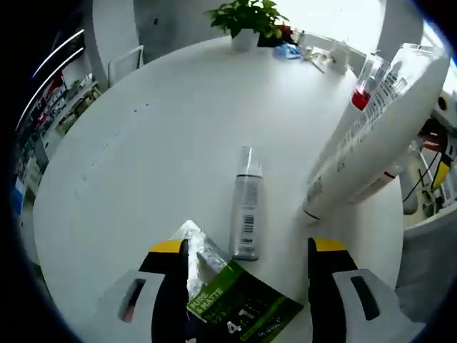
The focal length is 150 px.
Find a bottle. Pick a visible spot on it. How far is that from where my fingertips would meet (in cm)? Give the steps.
Where the fingertips would meet: at (240, 233), depth ~ 12.4 cm
Bottle: at (246, 216), depth ~ 13.4 cm
Forward = object depth - fingertip depth = 13.4 - 12.4 = 1.0 cm
Right of the fingertips ~ 0.6 cm
Down from the fingertips ~ -1.4 cm
Straight-line distance = sqrt(forward**2 + right**2 + down**2) = sqrt(1.0**2 + 0.6**2 + (-1.4)**2) = 1.8 cm
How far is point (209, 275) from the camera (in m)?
0.12
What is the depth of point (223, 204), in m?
0.17
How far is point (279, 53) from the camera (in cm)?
50.9
